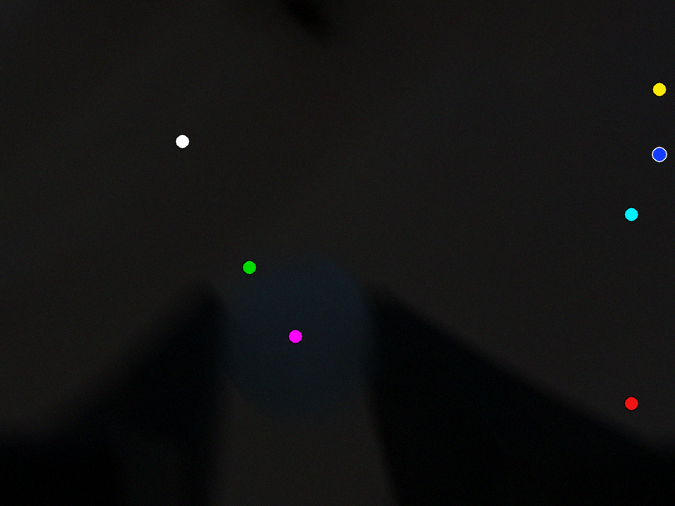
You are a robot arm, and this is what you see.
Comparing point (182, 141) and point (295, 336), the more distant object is point (182, 141).
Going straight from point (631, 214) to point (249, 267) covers 165 mm.
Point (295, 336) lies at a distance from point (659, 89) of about 253 mm.
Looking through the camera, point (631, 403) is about 265 mm away.
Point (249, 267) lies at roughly 245 mm from the camera.
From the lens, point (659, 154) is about 283 mm away.
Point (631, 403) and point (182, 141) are 213 mm apart.
